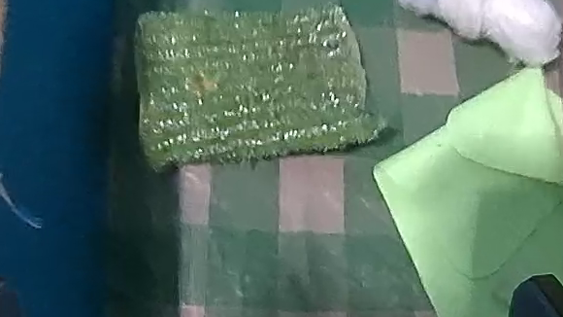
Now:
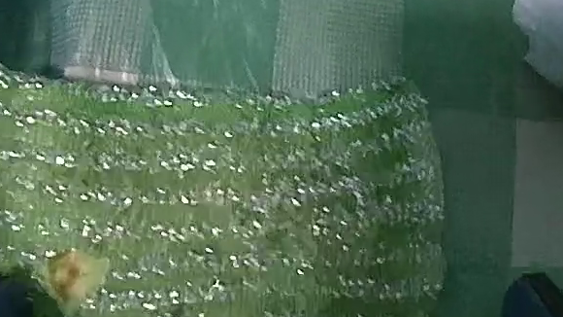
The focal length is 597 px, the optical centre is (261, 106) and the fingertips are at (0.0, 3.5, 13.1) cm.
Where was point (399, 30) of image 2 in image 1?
out of view
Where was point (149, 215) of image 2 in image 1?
[232, 56]
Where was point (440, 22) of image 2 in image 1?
out of view
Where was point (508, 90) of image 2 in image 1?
[391, 17]
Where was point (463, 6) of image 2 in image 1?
out of view
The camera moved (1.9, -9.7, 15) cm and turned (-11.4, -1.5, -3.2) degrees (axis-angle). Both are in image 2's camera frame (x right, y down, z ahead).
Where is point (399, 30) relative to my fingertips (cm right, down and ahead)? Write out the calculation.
Same point in image 1: out of view, so can't triangulate
Depth by eye ≈ 13.9 cm
Right of the camera = (x − centre x) × depth / focal length = (399 − 261) × 13.9 / 597 = 3.2 cm
Down from the camera = (y − centre y) × depth / focal length = (30 − 106) × 13.9 / 597 = -1.8 cm
Offset = (right, down, depth) − fingertips = (3.2, -1.8, 13.9) − (0.0, 3.5, 13.1) = (3.2, -5.3, 0.8) cm
Between the fingers? no
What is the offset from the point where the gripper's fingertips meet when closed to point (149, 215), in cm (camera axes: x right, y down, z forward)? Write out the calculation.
Same point in image 1: (232, 56)
Lens distortion: small
Without the rotation = (232, 56) rotated by (11.4, 1.5, 3.2) degrees = (253, -68)
Disparity in y = -68 − 215 = -283 px
Pixels from centre = -68 − 106 = -174 px
Depth = (focal length × move down − pixels from centre × move ahead) / disparity = (597 × (-9.7) − (-174) × 15) / (-283) = (-5790.9 − (-2610)) / (-283) = -3180.9 / (-283) = 11.2 cm
Right of the camera = (x − centre x) × depth / focal length = (149 − 261) × 11.2 / 597 = -2.1 cm
Down from the camera = (y − centre y) × depth / focal length = (215 − 106) × 11.2 / 597 = 2.0 cm
Offset = (right, down, depth) − fingertips = (-2.1, 2.0, 11.2) − (0.0, 3.5, 13.1) = (-2.1, -1.5, -1.9) cm
Between the fingers? no
